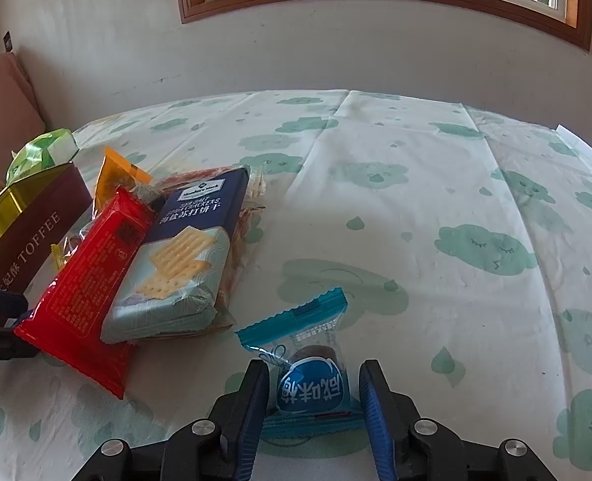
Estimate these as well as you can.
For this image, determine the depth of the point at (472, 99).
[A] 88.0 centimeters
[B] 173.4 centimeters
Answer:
A
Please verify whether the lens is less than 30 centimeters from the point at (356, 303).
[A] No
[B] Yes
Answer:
B
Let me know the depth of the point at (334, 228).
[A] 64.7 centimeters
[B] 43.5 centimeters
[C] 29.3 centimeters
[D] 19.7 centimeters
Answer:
D
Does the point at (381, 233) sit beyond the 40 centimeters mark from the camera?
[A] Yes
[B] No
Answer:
B
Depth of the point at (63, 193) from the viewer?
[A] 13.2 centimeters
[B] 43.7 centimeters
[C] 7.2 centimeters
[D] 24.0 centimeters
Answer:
D
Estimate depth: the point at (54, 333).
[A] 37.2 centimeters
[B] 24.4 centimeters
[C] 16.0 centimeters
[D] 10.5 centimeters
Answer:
D
